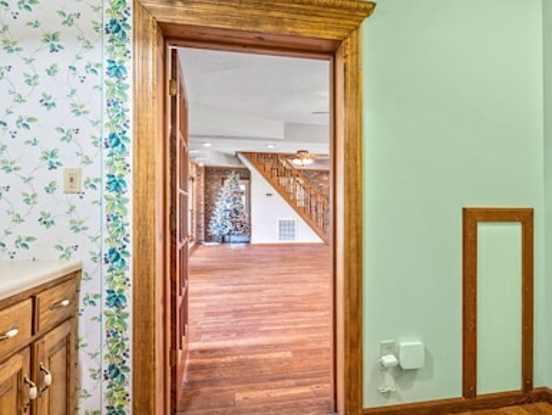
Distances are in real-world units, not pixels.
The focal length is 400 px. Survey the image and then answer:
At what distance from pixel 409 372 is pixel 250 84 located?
11.4 ft

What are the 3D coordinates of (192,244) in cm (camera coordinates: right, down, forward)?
(-210, 97, 1047)

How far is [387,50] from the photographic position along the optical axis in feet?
6.25

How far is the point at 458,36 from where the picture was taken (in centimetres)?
195

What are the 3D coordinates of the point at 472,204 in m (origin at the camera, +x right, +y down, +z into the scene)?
(1.01, -0.01, 1.96)

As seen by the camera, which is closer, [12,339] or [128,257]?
[12,339]

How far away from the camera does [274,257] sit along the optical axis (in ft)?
25.1

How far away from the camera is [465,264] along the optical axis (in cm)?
195

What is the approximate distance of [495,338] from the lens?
198 cm

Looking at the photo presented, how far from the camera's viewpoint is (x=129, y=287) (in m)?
1.73

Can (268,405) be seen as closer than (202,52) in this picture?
Yes

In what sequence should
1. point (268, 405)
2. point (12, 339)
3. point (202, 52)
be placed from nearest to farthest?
point (12, 339)
point (268, 405)
point (202, 52)

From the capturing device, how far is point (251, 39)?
1905 millimetres

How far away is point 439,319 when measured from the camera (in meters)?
1.94

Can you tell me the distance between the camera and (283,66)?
150 inches

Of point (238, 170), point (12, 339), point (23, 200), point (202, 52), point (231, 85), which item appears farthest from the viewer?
point (238, 170)

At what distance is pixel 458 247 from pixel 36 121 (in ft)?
6.51

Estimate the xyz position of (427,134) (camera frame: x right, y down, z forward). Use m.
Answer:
(0.76, -0.36, 1.93)

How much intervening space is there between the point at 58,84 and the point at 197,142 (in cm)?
594

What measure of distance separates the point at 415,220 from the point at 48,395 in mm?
1671

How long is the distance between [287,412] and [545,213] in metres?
1.71

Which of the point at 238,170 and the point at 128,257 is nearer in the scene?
the point at 128,257

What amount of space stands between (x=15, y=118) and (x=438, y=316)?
6.84ft
